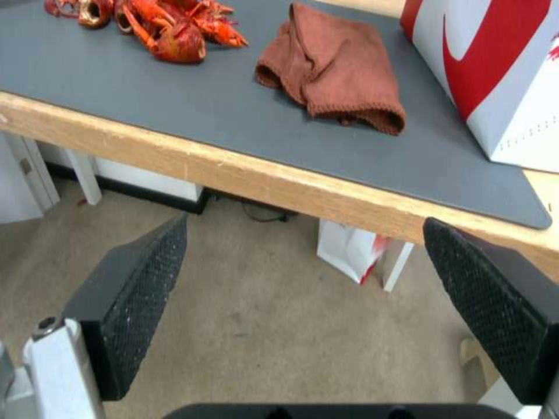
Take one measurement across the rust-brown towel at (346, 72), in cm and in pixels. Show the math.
Physical span ≈ 13.0 cm
Opposite edges: (267, 47), (397, 88)
Span in the image = √((397 - 267)² + (88 - 47)²) = 136 px
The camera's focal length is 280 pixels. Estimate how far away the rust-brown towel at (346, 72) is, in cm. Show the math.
Depth = focal length × physical span / span in the image = 280 × 13.0 / 136 = 26.8 cm
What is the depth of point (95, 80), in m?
0.244
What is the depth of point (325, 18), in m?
0.338
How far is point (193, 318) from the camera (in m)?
0.900
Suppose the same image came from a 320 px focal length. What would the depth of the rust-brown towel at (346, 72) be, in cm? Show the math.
Depth = focal length × physical span / span in the image = 320 × 13.0 / 136 = 30.6 cm
